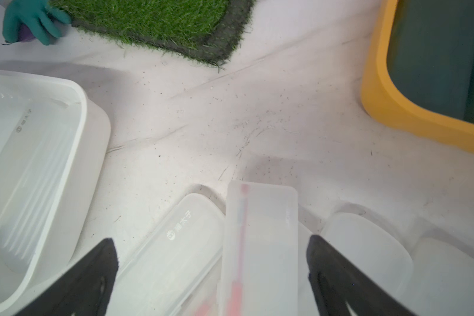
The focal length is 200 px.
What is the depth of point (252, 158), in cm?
25.7
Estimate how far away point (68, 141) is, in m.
0.29
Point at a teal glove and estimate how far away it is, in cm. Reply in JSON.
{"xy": [29, 10], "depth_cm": 38.8}
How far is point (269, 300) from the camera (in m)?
0.18
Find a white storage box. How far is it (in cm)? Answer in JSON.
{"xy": [17, 144], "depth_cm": 30.6}
